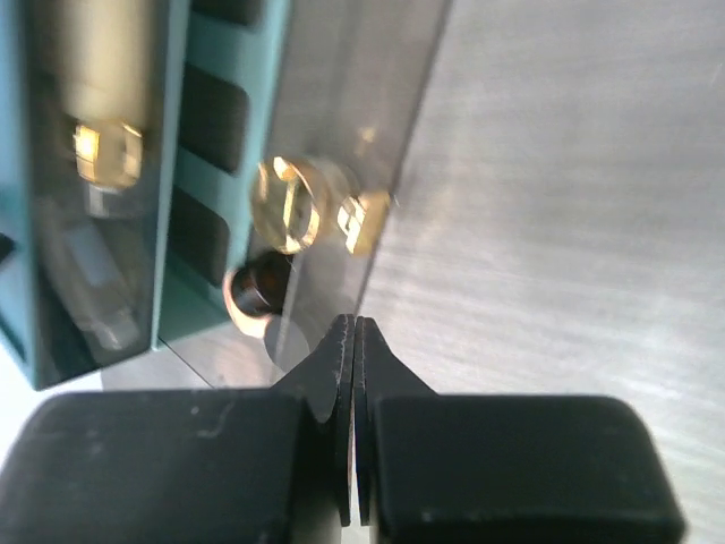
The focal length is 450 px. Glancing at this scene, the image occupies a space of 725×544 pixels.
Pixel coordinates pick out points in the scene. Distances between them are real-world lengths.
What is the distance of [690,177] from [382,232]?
0.164 metres

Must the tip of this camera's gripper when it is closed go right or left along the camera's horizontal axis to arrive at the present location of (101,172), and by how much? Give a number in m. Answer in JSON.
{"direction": "left", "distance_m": 0.140}

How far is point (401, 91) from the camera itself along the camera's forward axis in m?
0.260

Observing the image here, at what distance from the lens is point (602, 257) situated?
213 mm

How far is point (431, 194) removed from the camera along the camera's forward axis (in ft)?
0.861

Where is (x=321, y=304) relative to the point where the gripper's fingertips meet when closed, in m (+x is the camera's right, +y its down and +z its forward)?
(-0.028, 0.006, 0.169)

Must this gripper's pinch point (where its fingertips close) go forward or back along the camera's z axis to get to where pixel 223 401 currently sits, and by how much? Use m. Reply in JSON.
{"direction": "back", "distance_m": 0.115}

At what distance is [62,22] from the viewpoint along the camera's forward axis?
0.210m

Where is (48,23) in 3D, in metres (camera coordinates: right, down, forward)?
(-0.149, -0.117, 0.207)

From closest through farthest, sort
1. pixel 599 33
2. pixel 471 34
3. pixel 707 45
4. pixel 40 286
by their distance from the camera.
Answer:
pixel 707 45 < pixel 599 33 < pixel 471 34 < pixel 40 286

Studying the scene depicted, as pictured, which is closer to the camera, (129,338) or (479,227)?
(479,227)

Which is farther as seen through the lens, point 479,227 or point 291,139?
point 291,139

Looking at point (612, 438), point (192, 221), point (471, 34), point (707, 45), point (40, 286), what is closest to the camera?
point (612, 438)

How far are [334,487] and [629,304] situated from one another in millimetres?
195

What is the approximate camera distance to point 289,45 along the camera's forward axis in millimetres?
304

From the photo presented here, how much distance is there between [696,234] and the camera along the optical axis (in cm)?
18.8

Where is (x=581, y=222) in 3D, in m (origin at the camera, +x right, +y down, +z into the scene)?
(0.106, -0.024, 0.215)

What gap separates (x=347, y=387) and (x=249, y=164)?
0.293 m

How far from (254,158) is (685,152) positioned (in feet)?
0.894

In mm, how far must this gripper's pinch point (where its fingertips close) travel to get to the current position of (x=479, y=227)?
127

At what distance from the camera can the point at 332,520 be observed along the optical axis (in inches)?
2.96

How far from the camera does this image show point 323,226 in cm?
25.7

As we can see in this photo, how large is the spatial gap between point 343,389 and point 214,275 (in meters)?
0.352

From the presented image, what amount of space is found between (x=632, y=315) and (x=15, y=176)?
1.043ft

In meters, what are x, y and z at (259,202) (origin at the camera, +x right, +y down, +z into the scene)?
(-0.063, -0.042, 0.267)

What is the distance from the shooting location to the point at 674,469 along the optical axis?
0.212 metres
